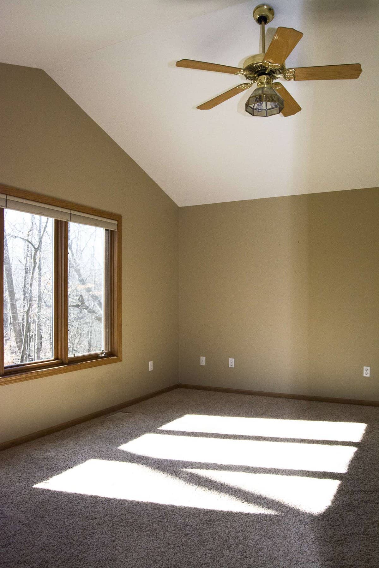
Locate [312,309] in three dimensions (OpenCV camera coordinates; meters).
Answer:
(1.36, 0.28, 4.80)

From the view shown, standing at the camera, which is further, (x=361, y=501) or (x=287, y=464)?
(x=287, y=464)

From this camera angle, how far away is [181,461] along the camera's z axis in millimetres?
3006

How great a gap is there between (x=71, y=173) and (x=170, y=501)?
2786 mm

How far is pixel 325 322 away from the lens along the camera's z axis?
4.73m

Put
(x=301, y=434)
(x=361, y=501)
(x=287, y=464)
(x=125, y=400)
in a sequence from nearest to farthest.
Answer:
(x=361, y=501), (x=287, y=464), (x=301, y=434), (x=125, y=400)

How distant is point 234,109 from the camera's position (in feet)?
12.4

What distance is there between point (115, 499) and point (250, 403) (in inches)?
97.6

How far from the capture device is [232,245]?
525 cm

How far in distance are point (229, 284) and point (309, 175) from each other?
1.54 m

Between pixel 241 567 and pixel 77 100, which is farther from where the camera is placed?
pixel 77 100

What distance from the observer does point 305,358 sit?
4.82 meters

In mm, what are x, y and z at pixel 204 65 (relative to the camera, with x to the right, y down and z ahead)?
(88, -1259, 2496)

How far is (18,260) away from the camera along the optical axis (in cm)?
342

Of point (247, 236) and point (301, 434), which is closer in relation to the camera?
point (301, 434)

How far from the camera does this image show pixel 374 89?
330 centimetres

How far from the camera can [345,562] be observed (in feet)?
6.11

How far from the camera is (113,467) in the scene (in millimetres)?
2854

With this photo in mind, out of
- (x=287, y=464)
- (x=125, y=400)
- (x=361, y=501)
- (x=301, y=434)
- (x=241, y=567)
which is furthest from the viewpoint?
(x=125, y=400)

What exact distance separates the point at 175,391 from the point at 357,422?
6.96 ft

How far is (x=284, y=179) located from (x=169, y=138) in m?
1.33

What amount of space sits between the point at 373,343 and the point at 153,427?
2432 mm

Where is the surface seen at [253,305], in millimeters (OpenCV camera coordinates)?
(753, 255, 5102)
